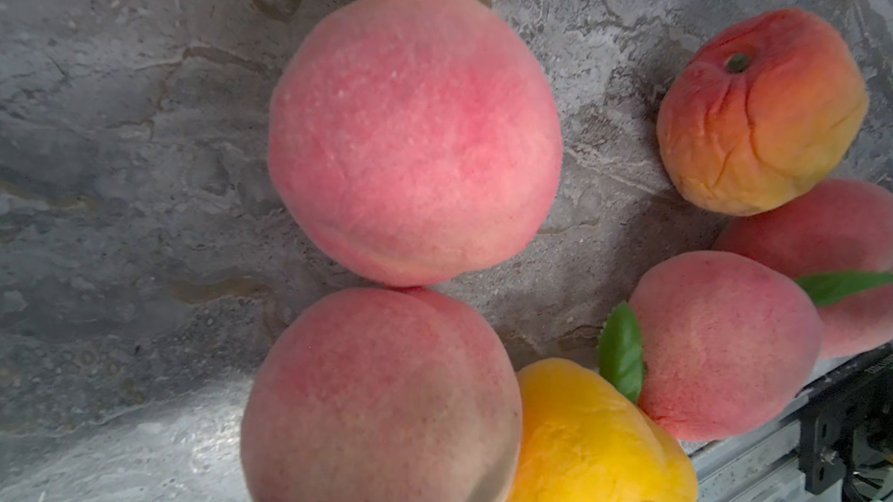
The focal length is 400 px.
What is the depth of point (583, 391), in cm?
14.4
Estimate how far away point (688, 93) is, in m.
0.164
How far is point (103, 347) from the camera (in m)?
0.129
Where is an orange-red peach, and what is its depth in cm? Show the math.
Position in the image: (767, 101)
Endpoints: (718, 35), (802, 193)
Apparent size = sqrt((802 - 718)^2 + (193 - 35)^2) = 179 px
True size ≈ 6.9 cm
Distance = focal length * true size / apparent size = 400 * 6.9 / 179 = 15.4 cm
